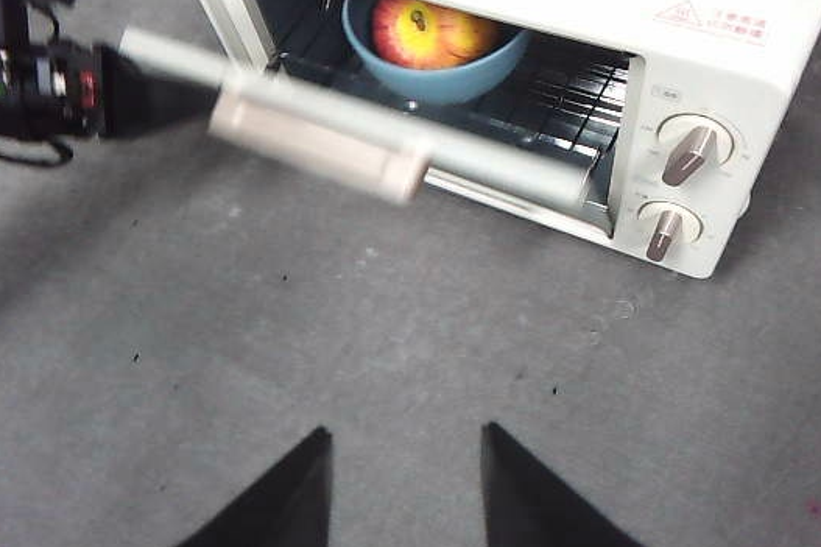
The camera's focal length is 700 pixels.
Determine the axial distance between the fingertips and the apple at 429,33.
34.2 centimeters.
How far to the left or right of where the gripper is pointing is the apple at 429,33?
Right by 1.5 centimeters.
Should the gripper go up or down in the onboard camera view so it's aimed squarely at the apple at 429,33?
Up.
